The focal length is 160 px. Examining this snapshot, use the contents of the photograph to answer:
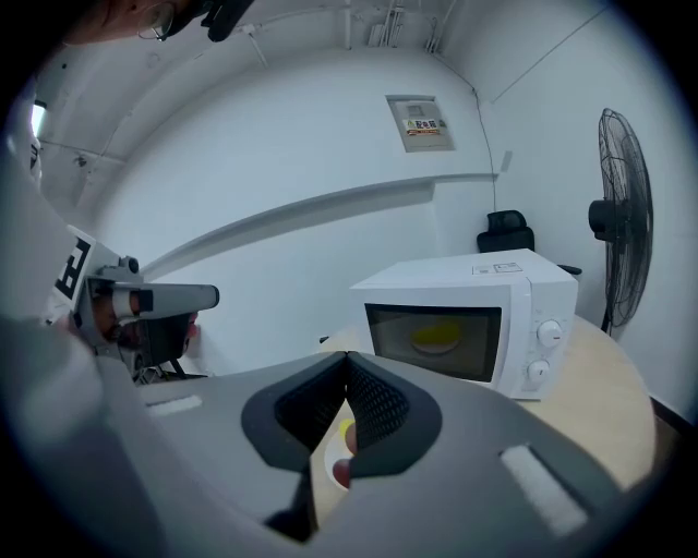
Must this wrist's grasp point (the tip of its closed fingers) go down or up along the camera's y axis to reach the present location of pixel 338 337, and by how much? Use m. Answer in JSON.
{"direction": "down", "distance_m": 0.216}

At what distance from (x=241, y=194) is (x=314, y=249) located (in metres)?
0.684

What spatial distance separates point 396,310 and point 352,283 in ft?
3.055

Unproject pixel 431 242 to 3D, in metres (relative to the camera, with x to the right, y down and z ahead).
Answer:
(0.654, -0.245, 1.213)

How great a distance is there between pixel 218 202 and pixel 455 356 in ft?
5.186

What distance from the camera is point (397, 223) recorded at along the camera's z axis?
1.192 m

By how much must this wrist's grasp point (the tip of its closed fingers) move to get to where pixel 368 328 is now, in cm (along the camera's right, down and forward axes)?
(5.4, 8.2, 28.2)

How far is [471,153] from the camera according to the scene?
0.952 meters

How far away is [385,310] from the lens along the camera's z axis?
1.122 ft

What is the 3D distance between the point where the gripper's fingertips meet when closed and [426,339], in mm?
264

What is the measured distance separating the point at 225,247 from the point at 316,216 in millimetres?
836

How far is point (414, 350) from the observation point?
1.059 ft

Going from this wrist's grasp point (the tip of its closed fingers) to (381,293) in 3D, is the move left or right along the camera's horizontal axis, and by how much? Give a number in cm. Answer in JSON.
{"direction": "right", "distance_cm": 7.4}

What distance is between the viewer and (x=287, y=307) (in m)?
1.274

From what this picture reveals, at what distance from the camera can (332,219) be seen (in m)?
1.183

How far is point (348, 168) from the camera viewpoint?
0.988 metres

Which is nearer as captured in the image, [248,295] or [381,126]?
[381,126]

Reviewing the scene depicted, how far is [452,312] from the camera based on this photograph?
0.824 feet

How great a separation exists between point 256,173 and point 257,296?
0.957m

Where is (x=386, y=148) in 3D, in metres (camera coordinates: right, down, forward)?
(0.262, -0.865, 0.966)

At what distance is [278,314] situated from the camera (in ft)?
4.203

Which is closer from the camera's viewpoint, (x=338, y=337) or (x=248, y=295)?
(x=338, y=337)

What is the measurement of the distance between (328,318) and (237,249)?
95.3 cm

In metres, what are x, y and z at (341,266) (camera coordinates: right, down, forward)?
(-0.052, -0.052, 1.233)

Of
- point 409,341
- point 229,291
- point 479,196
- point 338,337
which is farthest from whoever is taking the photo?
point 229,291

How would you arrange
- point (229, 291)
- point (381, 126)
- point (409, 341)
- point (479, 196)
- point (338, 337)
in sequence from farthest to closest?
point (229, 291), point (479, 196), point (381, 126), point (338, 337), point (409, 341)
